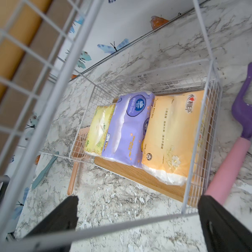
### Say whether the arm needs to shift left or right to align with the pink handle at column 229, row 171.
Right.

### Is the pink handle at column 229, row 171 still farther away than 61 mm along the line the tool tip is pointing? (yes/no)
Yes.

